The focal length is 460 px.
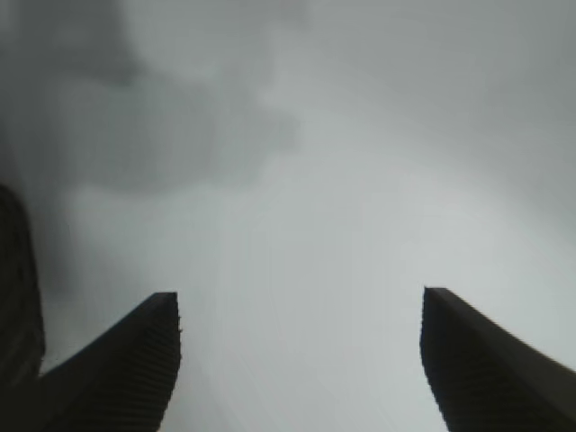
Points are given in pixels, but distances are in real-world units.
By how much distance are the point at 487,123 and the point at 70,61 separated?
0.231m

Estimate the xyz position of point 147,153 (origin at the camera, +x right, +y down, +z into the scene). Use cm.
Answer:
(-8.1, -3.1, 26.6)

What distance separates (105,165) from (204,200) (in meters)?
0.059

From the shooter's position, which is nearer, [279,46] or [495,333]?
[495,333]

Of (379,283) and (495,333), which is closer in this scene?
(495,333)

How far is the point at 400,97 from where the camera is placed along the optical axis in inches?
10.14

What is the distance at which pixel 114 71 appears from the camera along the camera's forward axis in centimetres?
25.8

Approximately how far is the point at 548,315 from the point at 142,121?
0.870 feet

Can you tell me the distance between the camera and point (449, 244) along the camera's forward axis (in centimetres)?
27.2

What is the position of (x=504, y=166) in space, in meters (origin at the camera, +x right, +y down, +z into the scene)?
(0.120, -0.023, 0.265)

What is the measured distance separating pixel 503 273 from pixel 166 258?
200 millimetres

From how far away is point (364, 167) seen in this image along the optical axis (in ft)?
0.867

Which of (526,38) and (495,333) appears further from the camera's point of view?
(526,38)

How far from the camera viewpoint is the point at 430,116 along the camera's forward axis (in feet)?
0.850

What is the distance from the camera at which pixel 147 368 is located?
10.1cm

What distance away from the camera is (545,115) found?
0.260 meters

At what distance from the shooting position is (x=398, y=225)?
0.271m

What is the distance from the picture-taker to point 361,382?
0.981 feet

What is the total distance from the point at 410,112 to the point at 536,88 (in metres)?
0.068

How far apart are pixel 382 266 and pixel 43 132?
0.208 m

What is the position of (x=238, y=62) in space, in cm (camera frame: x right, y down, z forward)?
(-2.8, -8.0, 25.6)
